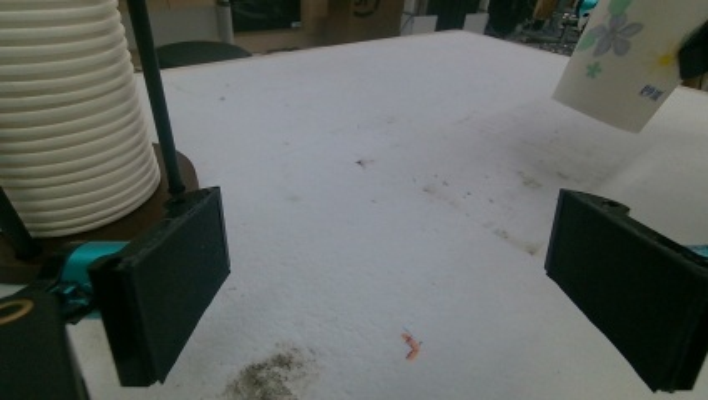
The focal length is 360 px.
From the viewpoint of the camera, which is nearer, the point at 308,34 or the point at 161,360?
the point at 161,360

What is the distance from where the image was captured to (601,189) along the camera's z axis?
0.816 ft

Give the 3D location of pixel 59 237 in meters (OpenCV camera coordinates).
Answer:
(-0.127, 0.016, 0.155)

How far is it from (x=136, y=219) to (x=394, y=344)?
131 mm

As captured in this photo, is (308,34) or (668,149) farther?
(308,34)

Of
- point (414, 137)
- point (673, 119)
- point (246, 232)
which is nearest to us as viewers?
point (246, 232)

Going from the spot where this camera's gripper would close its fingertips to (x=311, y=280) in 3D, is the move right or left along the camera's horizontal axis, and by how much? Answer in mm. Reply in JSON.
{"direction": "left", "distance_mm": 29}

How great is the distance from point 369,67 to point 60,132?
345mm

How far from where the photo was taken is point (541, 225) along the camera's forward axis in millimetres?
209

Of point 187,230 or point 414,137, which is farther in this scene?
point 414,137

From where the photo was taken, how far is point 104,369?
12.3 centimetres

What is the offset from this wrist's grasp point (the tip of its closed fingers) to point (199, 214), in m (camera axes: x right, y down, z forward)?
(-0.046, -0.004, -0.029)

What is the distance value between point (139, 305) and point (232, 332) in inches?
3.35

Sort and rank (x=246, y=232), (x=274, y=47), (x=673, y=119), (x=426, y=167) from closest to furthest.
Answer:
(x=246, y=232) → (x=426, y=167) → (x=673, y=119) → (x=274, y=47)

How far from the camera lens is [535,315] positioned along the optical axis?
0.158m

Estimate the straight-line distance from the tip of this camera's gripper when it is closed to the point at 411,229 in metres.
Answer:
0.087

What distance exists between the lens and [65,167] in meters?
0.144

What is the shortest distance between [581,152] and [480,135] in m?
0.082

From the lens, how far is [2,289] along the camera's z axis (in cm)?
14.3

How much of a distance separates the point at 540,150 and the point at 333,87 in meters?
0.200

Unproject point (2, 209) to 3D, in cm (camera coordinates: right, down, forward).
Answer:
(-12.6, 0.3, 12.9)

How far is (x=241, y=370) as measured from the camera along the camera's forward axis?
127 millimetres

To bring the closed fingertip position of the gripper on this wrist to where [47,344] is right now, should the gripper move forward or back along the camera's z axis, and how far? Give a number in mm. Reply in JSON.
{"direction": "back", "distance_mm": 63}

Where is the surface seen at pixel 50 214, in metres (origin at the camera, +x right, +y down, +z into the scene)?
(-0.126, 0.006, 0.149)

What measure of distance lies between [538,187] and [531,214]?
0.035m

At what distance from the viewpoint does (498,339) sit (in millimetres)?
146

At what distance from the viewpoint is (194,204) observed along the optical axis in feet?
0.282
